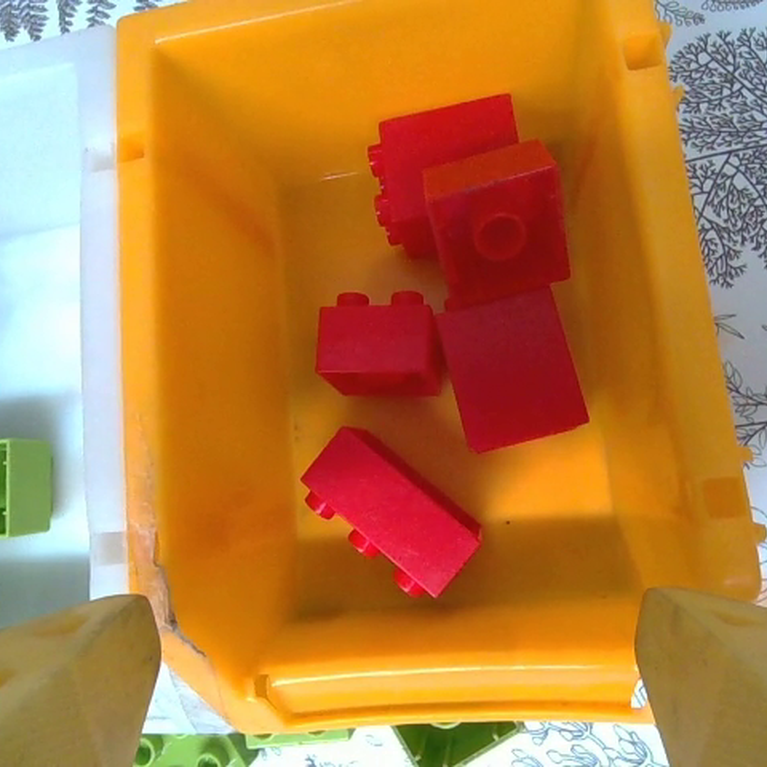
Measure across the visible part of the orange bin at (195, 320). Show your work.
Real size ≈ 12.0 cm
Opposite edges: (124, 369), (719, 357)
Size in the image = √((719 − 124)² + (369 − 357)²) = 595 px
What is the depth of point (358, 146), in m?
0.193
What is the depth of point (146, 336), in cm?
13.4
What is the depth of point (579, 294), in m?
0.192
